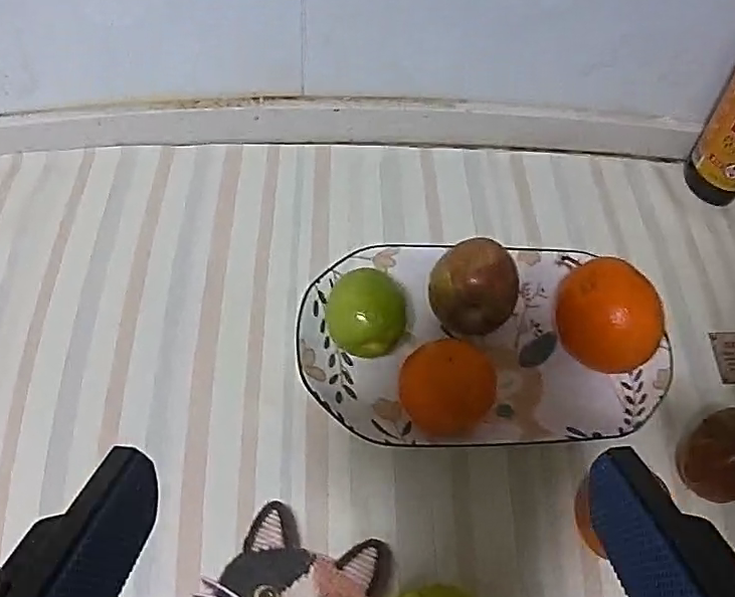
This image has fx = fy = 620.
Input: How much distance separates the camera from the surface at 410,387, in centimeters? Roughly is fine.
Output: 38 centimeters
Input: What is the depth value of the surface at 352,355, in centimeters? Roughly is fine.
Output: 42 centimeters
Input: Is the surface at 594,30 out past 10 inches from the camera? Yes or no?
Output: yes
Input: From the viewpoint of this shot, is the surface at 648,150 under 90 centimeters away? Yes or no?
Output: yes
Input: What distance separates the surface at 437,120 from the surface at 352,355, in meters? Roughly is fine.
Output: 0.25 meters
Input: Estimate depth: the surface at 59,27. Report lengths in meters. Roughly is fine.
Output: 0.44 meters
